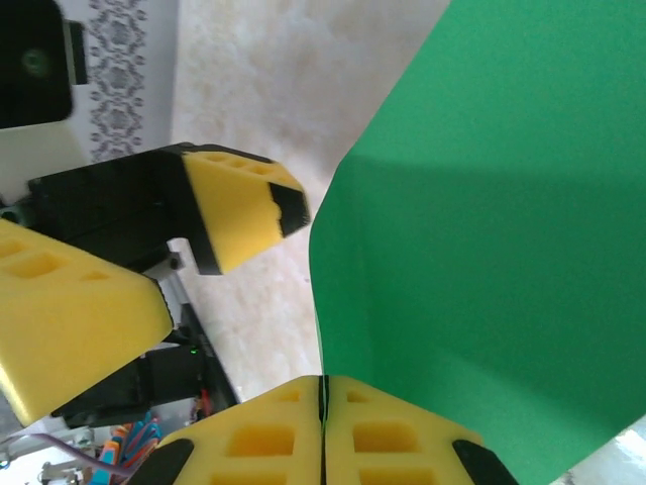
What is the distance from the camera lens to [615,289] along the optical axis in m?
0.114

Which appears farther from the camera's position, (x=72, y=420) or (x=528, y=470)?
(x=72, y=420)

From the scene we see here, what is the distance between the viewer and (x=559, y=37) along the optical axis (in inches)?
4.64

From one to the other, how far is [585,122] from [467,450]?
0.104 metres

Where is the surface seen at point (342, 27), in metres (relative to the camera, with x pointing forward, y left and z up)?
(0.229, -0.011, 0.127)

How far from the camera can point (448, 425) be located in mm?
67

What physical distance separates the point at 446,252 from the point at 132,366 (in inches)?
15.11

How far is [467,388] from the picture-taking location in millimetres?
146

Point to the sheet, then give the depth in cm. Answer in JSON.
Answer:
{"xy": [486, 222], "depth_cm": 13.6}

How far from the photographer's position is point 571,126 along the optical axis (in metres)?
0.118

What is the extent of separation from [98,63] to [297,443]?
65.3cm

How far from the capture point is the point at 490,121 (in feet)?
0.434

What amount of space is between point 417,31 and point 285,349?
0.751 feet

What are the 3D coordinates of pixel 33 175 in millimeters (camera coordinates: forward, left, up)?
(150, 111, 27)

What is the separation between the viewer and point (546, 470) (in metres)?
0.130

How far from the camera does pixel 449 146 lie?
142 mm

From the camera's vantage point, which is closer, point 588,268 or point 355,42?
point 588,268

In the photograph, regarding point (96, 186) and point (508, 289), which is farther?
point (96, 186)
